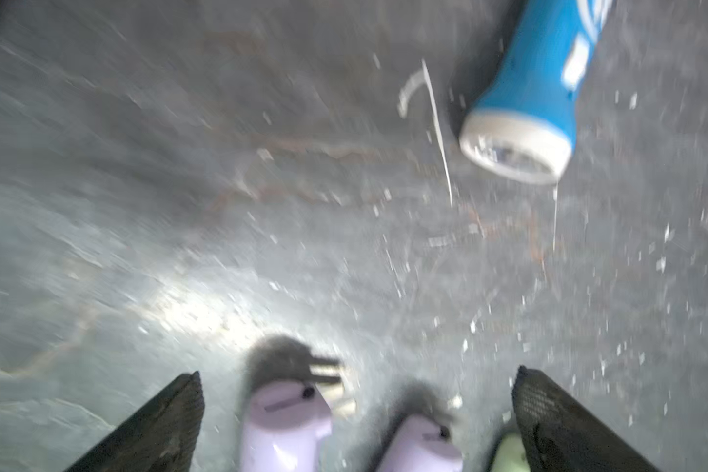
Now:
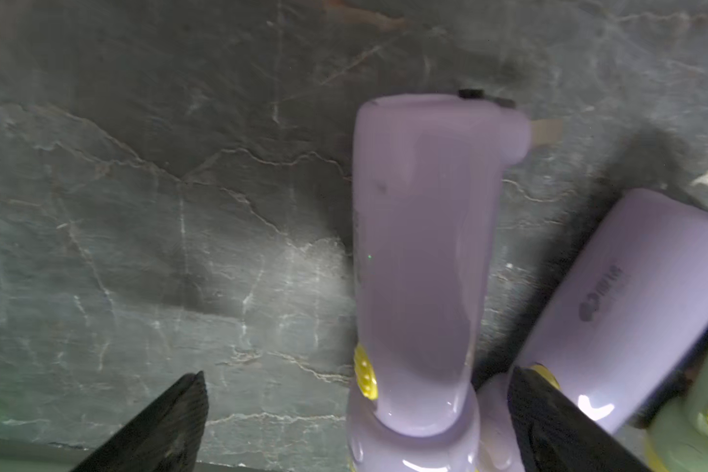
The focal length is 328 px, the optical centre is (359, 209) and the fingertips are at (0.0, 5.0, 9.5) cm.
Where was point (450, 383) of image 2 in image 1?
out of view
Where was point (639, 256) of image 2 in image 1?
[401, 471]
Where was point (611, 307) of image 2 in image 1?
out of view
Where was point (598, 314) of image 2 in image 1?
out of view
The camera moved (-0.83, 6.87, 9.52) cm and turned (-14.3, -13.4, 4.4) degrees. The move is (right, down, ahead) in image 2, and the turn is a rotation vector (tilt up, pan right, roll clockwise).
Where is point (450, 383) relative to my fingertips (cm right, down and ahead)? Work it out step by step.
Same point in image 1: out of view, so can't triangulate
Depth by eye: about 9.6 cm
Right of the camera: about 2.7 cm
Down from the camera: about 4.8 cm
From the fingertips = (right, down, depth) - fingertips = (2.7, 4.8, 9.6) - (0.0, 5.0, 9.5) = (2.7, -0.2, 0.1) cm
Between the fingers? maybe
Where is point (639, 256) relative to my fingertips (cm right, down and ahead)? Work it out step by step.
Same point in image 1: (401, 471)
Lens distortion: small
Corrected for the turn = (401, 471) rotated by (14.3, 13.4, -4.4) degrees = (486, 362)
Parallax in x = 486 - 639 = -153 px
Pixels from centre = 486 - 359 = 127 px
Depth = (focal length * move right - pixels from centre * move ahead) / parallax = (328 * (-0.83) - 127 * 9.52) / (-153) = (-272.24 - 1209.04) / (-153) = -1481.28 / (-153) = 9.7 cm
Right of the camera = (x - centre x) * depth / focal length = (639 - 359) * 9.7 / 328 = 8.3 cm
Down from the camera = (y - centre y) * depth / focal length = (256 - 209) * 9.7 / 328 = 1.4 cm
From the fingertips = (right, down, depth) - fingertips = (8.3, 1.4, 9.7) - (0.0, 5.0, 9.5) = (8.3, -3.6, 0.2) cm
Between the fingers? no
